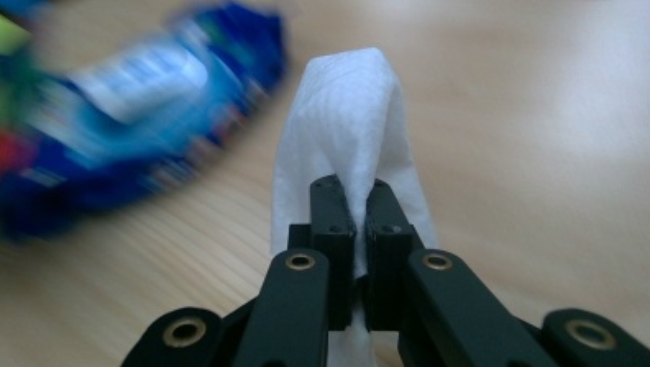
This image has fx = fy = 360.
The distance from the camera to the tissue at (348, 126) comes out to 0.099 meters.
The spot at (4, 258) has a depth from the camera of 0.187 meters.
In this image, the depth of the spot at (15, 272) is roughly 0.180 meters.
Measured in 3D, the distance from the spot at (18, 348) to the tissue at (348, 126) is 0.175 meters.
